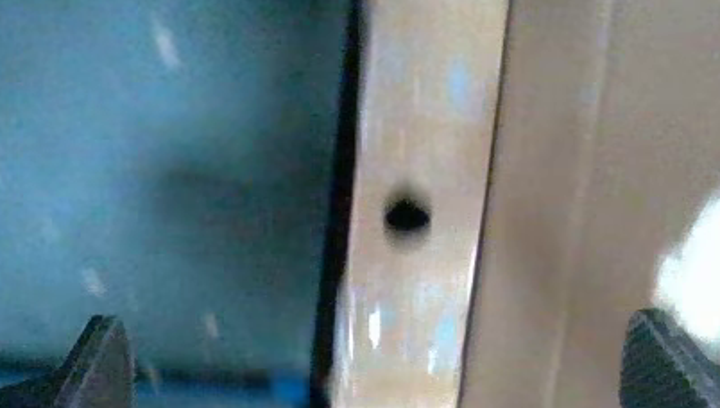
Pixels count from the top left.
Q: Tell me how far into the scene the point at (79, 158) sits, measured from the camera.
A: Roughly 32.0cm
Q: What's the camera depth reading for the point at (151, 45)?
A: Roughly 31.8cm
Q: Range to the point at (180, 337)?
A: Roughly 33.6cm
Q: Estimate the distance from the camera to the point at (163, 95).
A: Roughly 32.1cm
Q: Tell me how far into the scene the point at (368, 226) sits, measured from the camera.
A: Roughly 30.8cm
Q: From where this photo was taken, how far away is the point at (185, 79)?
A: Roughly 32.1cm
